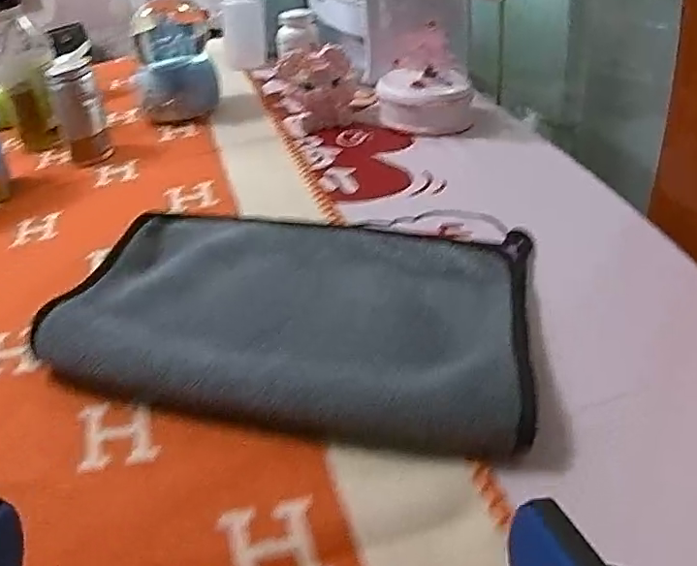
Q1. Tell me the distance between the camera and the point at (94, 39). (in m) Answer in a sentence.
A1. The distance between the lens and the point at (94, 39) is 1.992 meters.

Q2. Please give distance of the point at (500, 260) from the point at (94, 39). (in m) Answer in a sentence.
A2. The actual distance between the point at (500, 260) and the point at (94, 39) is close to 2.117 meters.

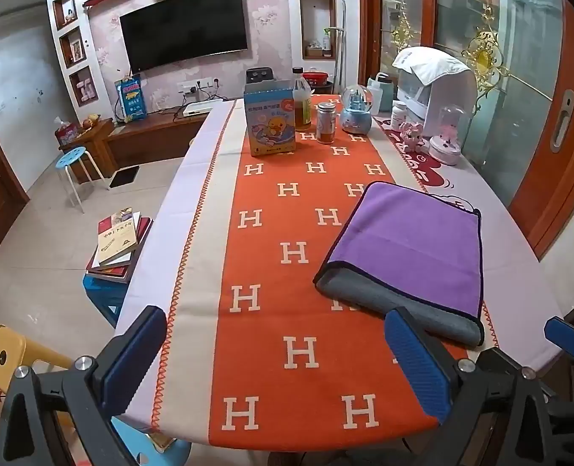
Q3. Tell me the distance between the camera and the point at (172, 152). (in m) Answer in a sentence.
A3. The distance between the lens and the point at (172, 152) is 2.094 meters.

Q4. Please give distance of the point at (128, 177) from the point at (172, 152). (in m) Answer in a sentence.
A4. The actual distance between the point at (128, 177) and the point at (172, 152) is close to 0.468 meters.

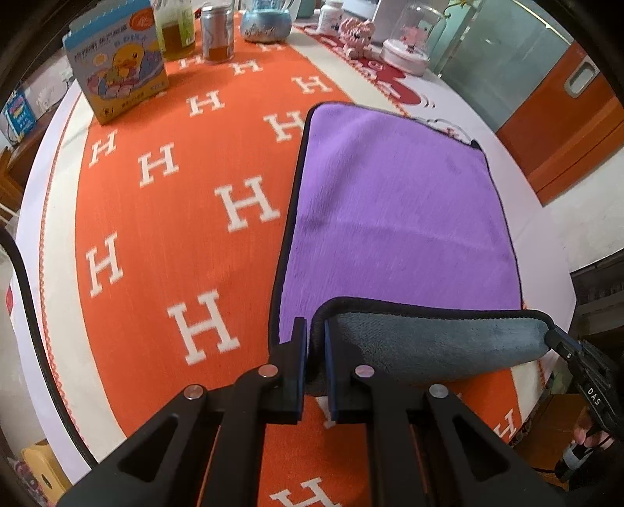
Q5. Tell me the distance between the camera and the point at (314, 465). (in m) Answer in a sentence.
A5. The distance between the lens and the point at (314, 465) is 0.141 meters.

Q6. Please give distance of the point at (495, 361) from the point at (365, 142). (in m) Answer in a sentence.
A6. The actual distance between the point at (495, 361) and the point at (365, 142) is close to 0.251 meters.

